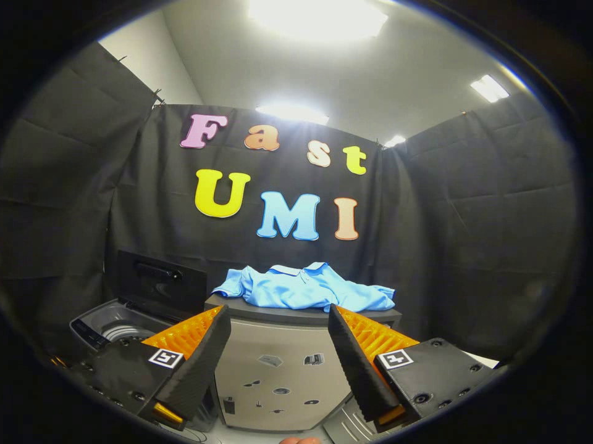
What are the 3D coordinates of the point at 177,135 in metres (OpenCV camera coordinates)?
(-0.770, -0.666, 1.054)

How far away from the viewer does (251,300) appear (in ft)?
1.124

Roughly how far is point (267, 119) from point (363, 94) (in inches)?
73.39

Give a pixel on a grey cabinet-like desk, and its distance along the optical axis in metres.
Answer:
(280, 364), 0.296 metres

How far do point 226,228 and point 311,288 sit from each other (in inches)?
32.77

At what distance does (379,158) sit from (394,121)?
1947mm

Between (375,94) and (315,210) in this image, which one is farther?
(375,94)

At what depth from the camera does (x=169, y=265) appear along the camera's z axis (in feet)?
1.657

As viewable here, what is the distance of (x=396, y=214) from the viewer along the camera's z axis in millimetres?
1127

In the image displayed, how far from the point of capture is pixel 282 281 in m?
0.383

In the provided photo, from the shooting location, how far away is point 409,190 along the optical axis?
107.1cm

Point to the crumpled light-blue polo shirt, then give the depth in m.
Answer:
(306,288), 0.392 m

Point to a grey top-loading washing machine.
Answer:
(114, 325)

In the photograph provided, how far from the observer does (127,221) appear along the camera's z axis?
2.766ft

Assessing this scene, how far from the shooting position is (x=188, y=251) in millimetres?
998

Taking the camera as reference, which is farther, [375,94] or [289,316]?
[375,94]

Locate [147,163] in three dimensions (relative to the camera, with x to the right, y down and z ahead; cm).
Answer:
(-89.2, -42.1, 93.4)

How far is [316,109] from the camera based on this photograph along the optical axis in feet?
8.588

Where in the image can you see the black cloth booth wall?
(477, 216)

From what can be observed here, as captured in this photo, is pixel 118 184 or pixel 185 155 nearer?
pixel 118 184

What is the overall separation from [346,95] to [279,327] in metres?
3.058
